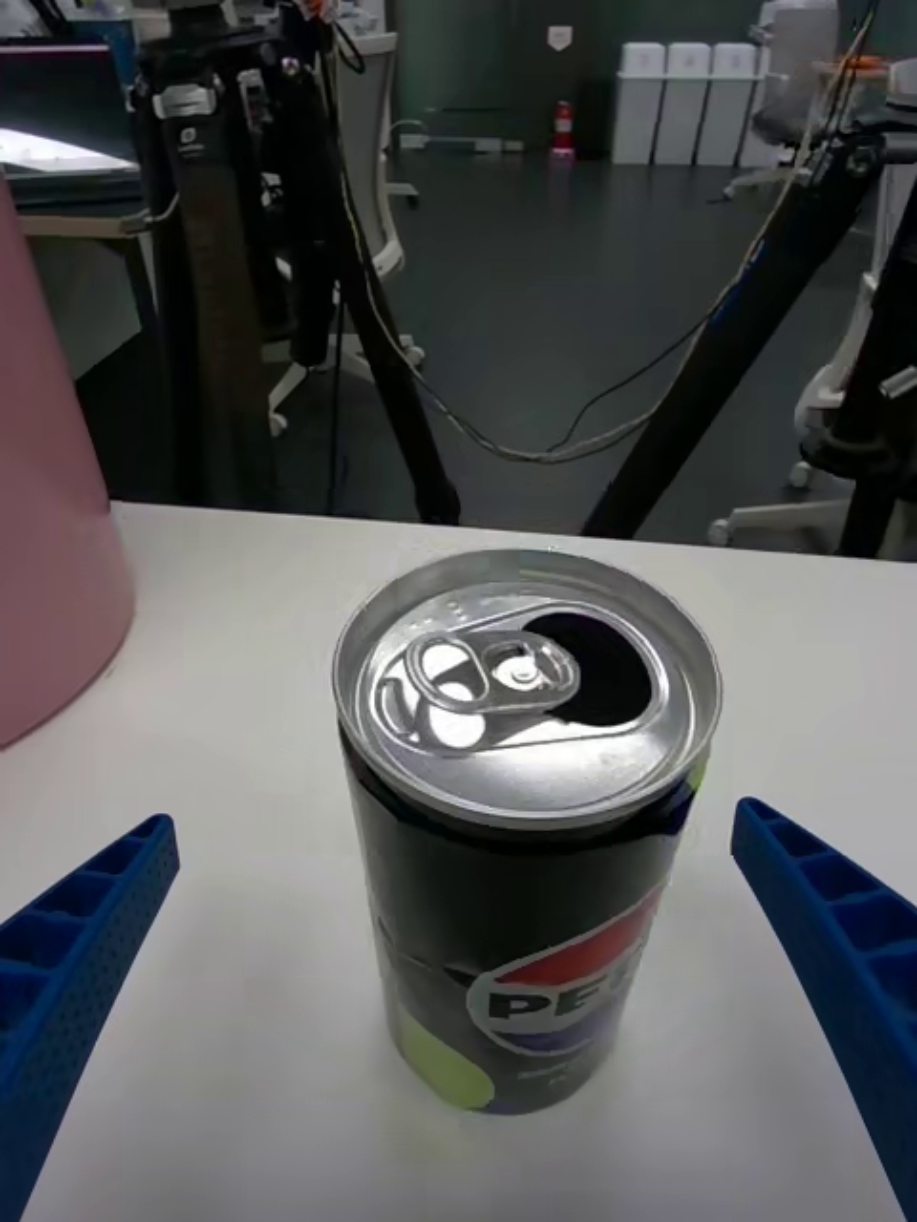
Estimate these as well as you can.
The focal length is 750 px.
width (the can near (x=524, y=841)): 5 centimeters
